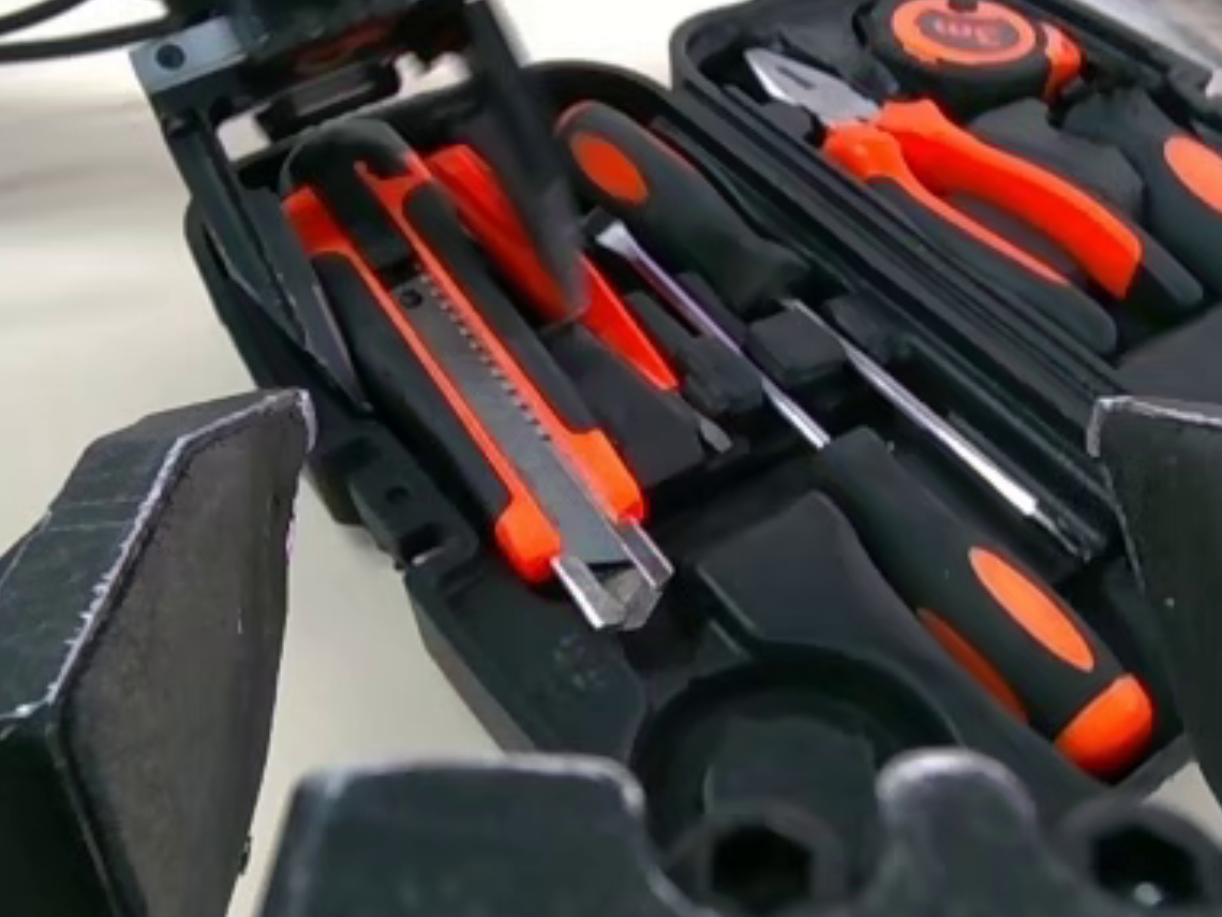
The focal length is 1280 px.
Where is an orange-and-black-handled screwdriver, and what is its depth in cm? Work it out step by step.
Location: (969, 49)
Edges: (872, 9), (1060, 92)
Span in pixels = sqrt((1060 - 872)**2 + (92 - 9)**2) = 206 px
Real span ~ 6.5 cm
Distance from the camera = focal length * real span / span in pixels = 1280 * 6.5 / 206 = 40.4 cm
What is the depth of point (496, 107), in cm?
28.9
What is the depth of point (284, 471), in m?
0.10
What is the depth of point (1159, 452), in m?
0.09
